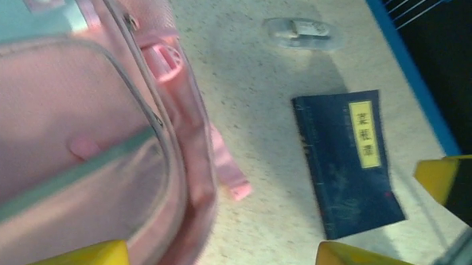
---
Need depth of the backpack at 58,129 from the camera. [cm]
The depth at the backpack at 58,129 is 20.7 centimetres.

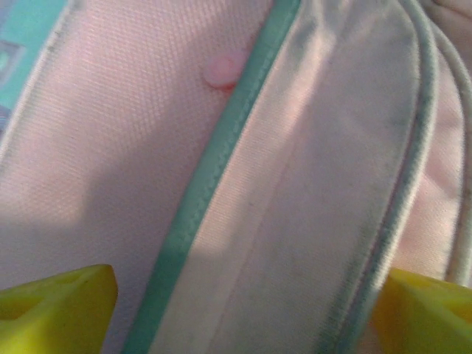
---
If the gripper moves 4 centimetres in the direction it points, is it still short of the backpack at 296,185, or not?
No.

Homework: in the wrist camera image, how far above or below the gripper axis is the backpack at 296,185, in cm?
In the gripper's frame, the backpack at 296,185 sits relative to its pointing line, up or down, at 2.8 centimetres up.

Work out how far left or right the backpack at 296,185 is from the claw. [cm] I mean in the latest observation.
Measured sideways from the fingers, the position of the backpack at 296,185 is 1.8 centimetres to the right.

